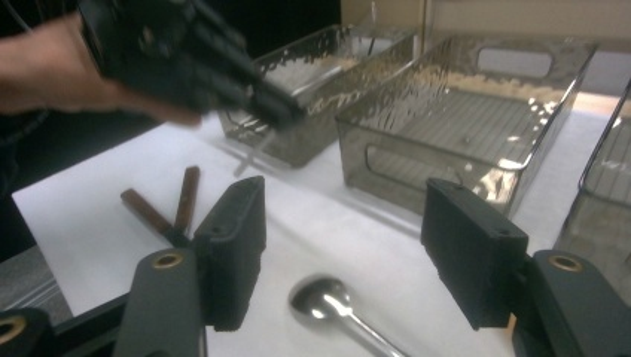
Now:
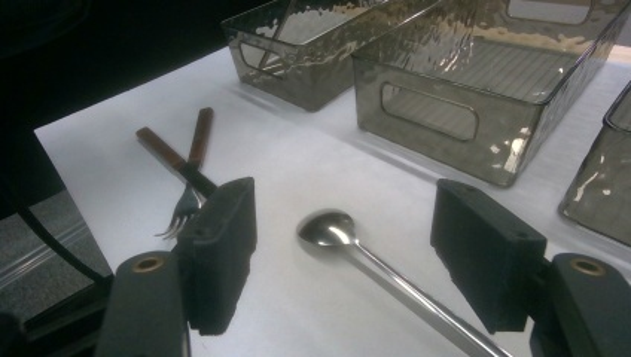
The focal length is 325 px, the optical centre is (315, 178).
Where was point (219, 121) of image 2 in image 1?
[206, 179]
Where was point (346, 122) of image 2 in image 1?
[332, 178]
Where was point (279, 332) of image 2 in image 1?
out of view
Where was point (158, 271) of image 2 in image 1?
on the gripper
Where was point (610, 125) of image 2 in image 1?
[587, 191]
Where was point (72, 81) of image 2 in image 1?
[54, 132]
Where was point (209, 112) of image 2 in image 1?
[195, 170]
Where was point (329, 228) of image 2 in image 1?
[323, 297]
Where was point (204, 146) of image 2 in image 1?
[191, 208]
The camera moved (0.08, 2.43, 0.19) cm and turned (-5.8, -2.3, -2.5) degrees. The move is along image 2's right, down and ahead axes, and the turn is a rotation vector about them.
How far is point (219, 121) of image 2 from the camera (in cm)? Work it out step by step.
In image 1: (206, 179)
Lens distortion: small
Corrected for the turn = (206, 179) rotated by (5.8, 2.3, 2.5) degrees = (221, 142)
Disparity in y = 142 - 121 = 21 px
Pixels from centre = 142 - 178 = -36 px
Depth = (focal length * move down - pixels from centre * move ahead) / disparity = (325 * 2.43 - (-36) * 0.19) / 21 = (789.75 - (-6.84)) / 21 = 796.59 / 21 = 37.9 cm
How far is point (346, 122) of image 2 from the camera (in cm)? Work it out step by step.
In image 1: (332, 178)
Lens distortion: small
Corrected for the turn = (332, 178) rotated by (5.8, 2.3, 2.5) degrees = (346, 146)
Disparity in y = 146 - 122 = 24 px
Pixels from centre = 146 - 178 = -32 px
Depth = (focal length * move down - pixels from centre * move ahead) / disparity = (325 * 2.43 - (-32) * 0.19) / 24 = (789.75 - (-6.08)) / 24 = 795.83 / 24 = 33.2 cm
